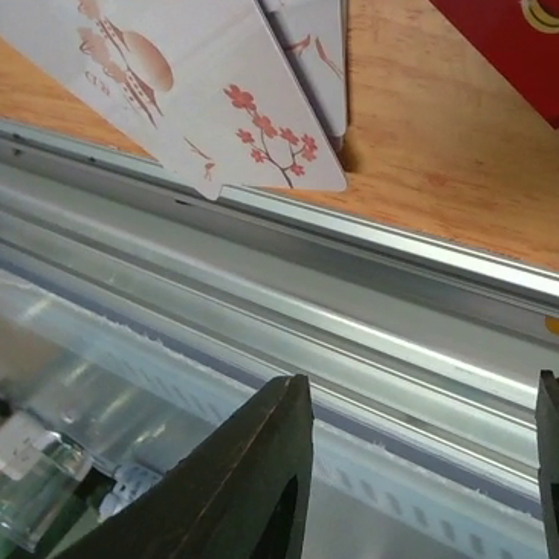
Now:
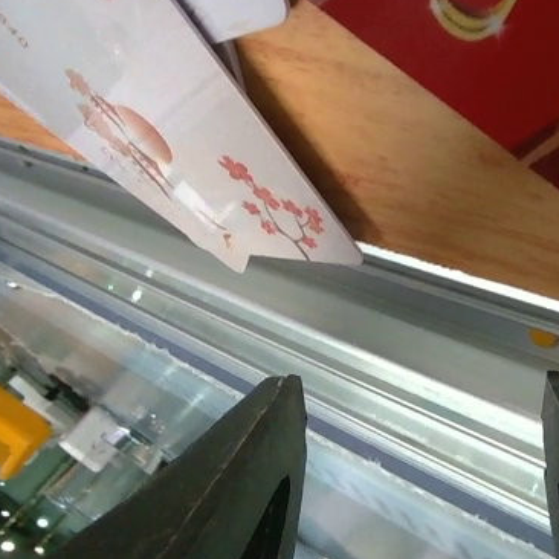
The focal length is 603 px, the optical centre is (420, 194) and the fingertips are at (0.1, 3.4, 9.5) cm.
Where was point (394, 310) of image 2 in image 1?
[404, 292]
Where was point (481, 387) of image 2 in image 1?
[498, 364]
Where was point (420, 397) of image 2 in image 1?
[434, 373]
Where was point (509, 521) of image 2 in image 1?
[508, 495]
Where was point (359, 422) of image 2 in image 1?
[366, 407]
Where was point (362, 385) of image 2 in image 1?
[370, 363]
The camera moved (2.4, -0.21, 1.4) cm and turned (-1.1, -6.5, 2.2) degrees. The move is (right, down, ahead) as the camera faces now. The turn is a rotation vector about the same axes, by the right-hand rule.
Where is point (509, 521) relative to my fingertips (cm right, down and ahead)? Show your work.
Match in image 1: (508, 495)
Lens distortion: small
With the camera's turn undone = (508, 495) rotated by (1.1, 6.5, -2.2) degrees = (590, 483)
Parallax in x = 590 − 509 = 81 px
Pixels from centre = 590 − 420 = 170 px
Depth = (focal length × move right − pixels from centre × move ahead) / parallax = (603 × 2.4 − 170 × 1.4) / 81 = (1447.2 − 238) / 81 = 1209.2 / 81 = 14.9 cm
Right of the camera = (x − centre x) × depth / focal length = (509 − 420) × 14.9 / 603 = 2.2 cm
Down from the camera = (y − centre y) × depth / focal length = (521 − 194) × 14.9 / 603 = 8.1 cm
From the fingertips = (right, down, depth) − fingertips = (2.2, 8.1, 14.9) − (0.1, 3.4, 9.5) = (2.1, 4.7, 5.4) cm
Between the fingers? no
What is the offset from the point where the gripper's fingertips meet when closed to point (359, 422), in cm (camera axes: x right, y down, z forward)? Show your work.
Match in image 1: (366, 407)
Lens distortion: small
With the camera's turn undone = (366, 407) rotated by (1.1, 6.5, -2.2) degrees = (443, 394)
Parallax in x = 443 − 359 = 84 px
Pixels from centre = 443 − 420 = 23 px
Depth = (focal length × move right − pixels from centre × move ahead) / parallax = (603 × 2.4 − 23 × 1.4) / 84 = (1447.2 − 32.2) / 84 = 1415 / 84 = 16.8 cm
Right of the camera = (x − centre x) × depth / focal length = (359 − 420) × 16.8 / 603 = -1.7 cm
Down from the camera = (y − centre y) × depth / focal length = (422 − 194) × 16.8 / 603 = 6.4 cm
From the fingertips = (right, down, depth) − fingertips = (-1.7, 6.4, 16.8) − (0.1, 3.4, 9.5) = (-1.8, 3.0, 7.3) cm
Between the fingers? no
